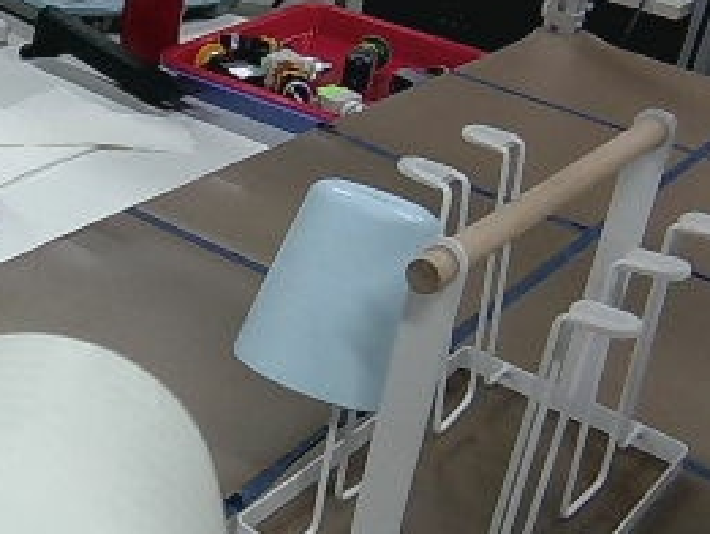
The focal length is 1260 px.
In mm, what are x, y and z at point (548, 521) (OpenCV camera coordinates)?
(92, 123, 629)

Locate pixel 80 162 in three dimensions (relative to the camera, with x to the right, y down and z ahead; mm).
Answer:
(-238, -92, 1078)

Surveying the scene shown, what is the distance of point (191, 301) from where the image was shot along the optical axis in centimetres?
75.4

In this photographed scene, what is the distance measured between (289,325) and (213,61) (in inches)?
31.36

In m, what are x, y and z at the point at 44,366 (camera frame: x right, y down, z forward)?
(-0.043, 0.014, 0.171)

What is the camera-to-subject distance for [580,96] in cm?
122.2

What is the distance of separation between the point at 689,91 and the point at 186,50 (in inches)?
19.52

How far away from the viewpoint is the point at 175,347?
2.311 ft

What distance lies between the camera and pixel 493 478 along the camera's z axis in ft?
2.141

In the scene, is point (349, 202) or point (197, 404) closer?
point (349, 202)

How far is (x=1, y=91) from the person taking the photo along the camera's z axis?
3.895ft

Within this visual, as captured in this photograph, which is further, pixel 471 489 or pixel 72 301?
pixel 72 301

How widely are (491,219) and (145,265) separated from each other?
1.118 ft

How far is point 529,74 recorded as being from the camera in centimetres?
125.4

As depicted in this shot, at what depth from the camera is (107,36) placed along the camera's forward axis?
1290mm

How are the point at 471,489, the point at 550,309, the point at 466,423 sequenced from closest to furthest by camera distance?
the point at 471,489, the point at 466,423, the point at 550,309

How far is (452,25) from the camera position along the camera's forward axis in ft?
7.090

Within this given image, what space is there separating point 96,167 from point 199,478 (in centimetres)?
93.4

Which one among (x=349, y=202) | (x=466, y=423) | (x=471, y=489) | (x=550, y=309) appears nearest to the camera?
(x=349, y=202)

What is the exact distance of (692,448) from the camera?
2.343 feet

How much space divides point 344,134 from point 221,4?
20.87 inches

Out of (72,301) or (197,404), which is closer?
(197,404)

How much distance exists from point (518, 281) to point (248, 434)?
10.76 inches
